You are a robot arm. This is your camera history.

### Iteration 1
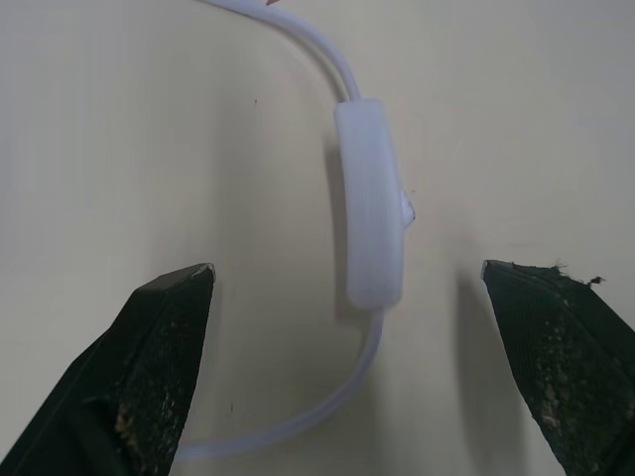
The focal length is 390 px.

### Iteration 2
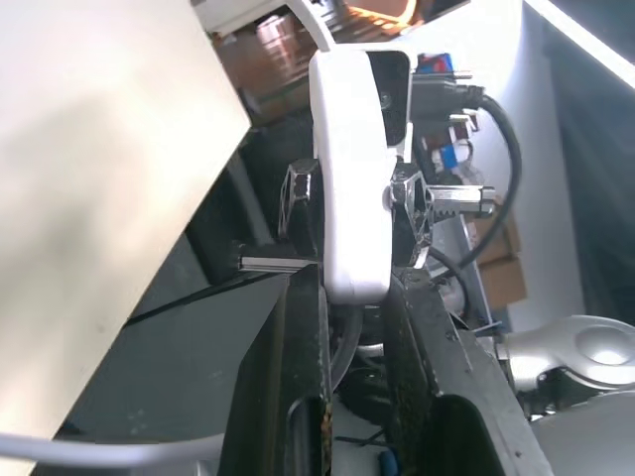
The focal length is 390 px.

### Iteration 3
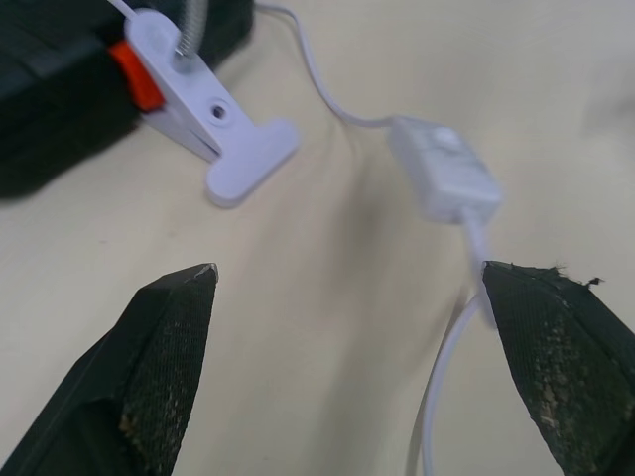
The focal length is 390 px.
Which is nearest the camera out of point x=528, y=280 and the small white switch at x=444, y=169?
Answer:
point x=528, y=280
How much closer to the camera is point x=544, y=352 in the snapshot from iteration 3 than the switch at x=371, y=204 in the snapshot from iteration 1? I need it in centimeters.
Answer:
2.6 cm
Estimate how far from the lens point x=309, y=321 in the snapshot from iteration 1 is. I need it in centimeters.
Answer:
approx. 12.0 cm
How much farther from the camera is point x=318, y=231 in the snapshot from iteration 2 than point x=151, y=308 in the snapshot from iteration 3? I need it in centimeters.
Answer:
2.9 cm
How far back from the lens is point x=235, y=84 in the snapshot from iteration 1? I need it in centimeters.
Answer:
approx. 14.9 cm
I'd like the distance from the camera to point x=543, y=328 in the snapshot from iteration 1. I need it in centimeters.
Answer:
approx. 7.5 cm
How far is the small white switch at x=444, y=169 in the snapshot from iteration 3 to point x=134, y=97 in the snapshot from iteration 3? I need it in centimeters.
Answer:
approx. 19.5 cm
